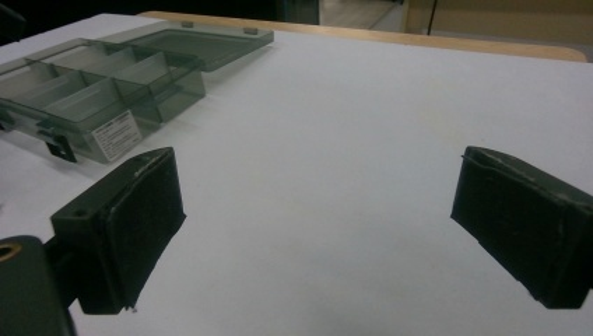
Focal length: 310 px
Q1. Give your best guess for how wide the white label is. No need to be exact.
A1. It's about 3 centimetres across.

Q2. From this vantage point, how far off is the white label? No need to be exact.
A2. Estimated at 24 centimetres.

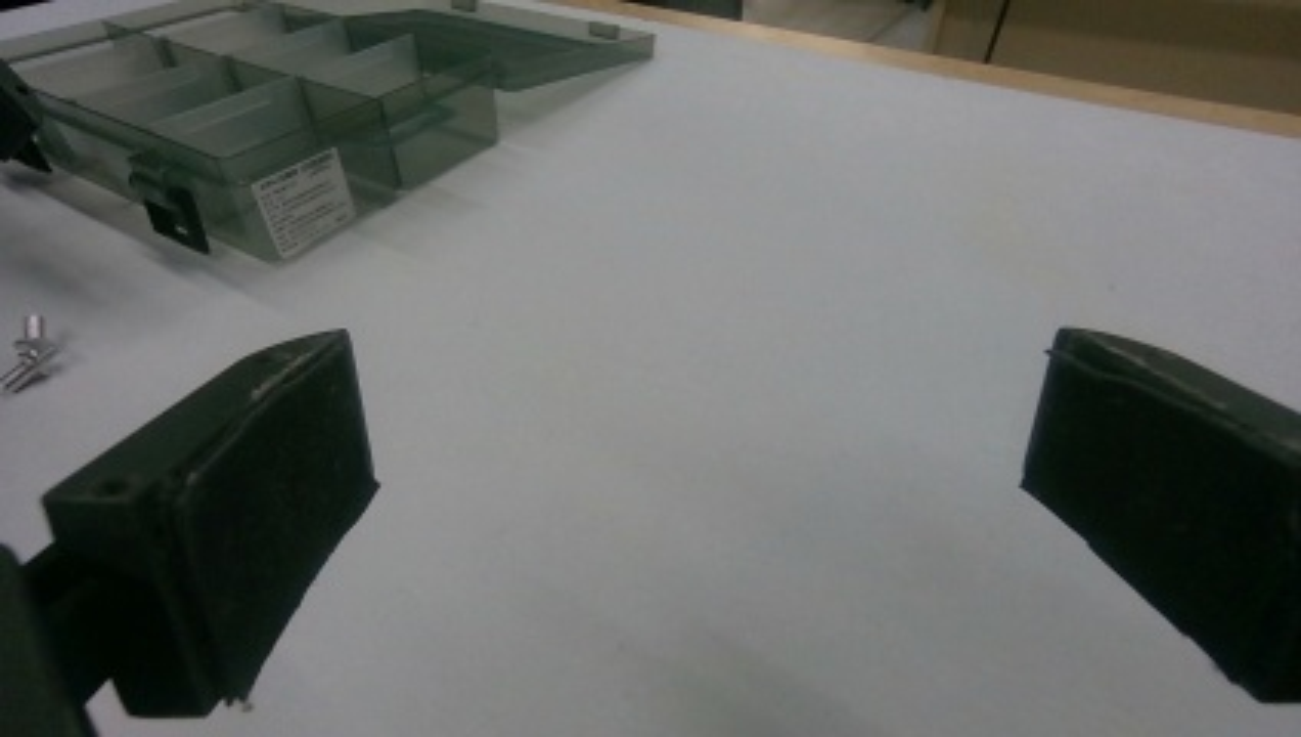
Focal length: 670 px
Q3. From this vantage point, how far off is the screw @ 35,345? No need to be exact.
A3. Estimated at 21 centimetres.

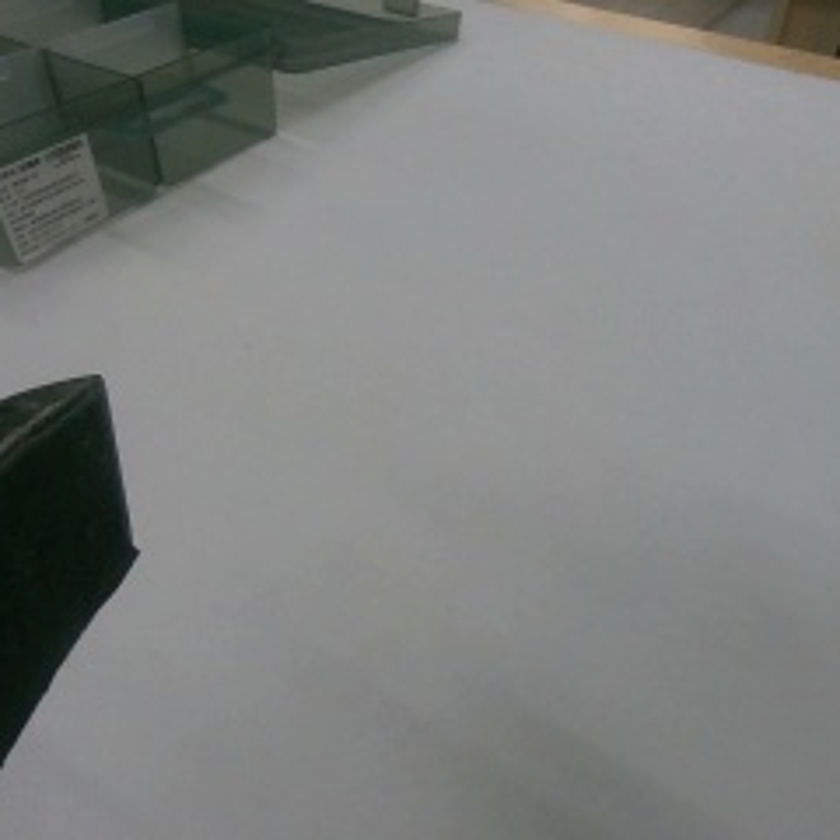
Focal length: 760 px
Q4. From this vantage point, how far off is the white label? No need to be exact.
A4. Estimated at 23 centimetres.

